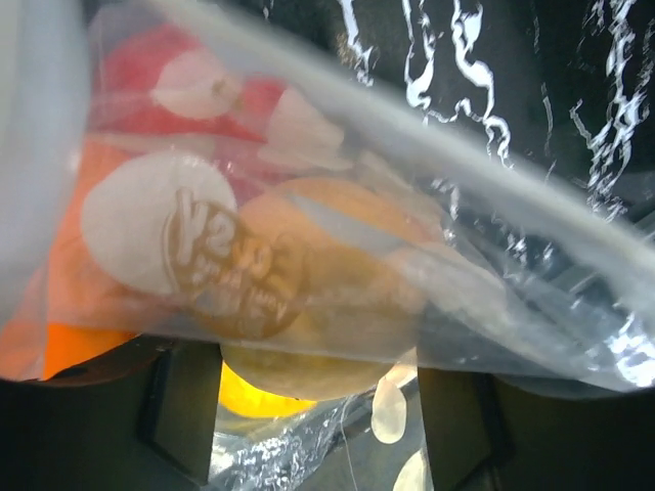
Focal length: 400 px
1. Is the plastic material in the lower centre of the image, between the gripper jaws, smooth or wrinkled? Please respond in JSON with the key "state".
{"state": "wrinkled"}
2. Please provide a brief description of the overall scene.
A translucent plastic bag with pale spots and a printed logo fills much of the view, with red, orange and yellow areas visible on or through it. Dark gripper jaws appear along the lower edge, and a dark surface with bright, wrinkled reflections is visible in the upper right.
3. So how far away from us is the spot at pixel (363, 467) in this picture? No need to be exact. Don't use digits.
Thirty-two centimetres
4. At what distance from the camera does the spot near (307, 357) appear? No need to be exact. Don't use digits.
Twelve centimetres
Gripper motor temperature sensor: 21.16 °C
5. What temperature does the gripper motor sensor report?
21.16 °C
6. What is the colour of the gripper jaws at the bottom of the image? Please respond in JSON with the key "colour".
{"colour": "black"}
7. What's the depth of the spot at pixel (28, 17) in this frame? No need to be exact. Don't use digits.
Fifteen centimetres
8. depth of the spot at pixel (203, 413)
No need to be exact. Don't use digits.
Ten centimetres
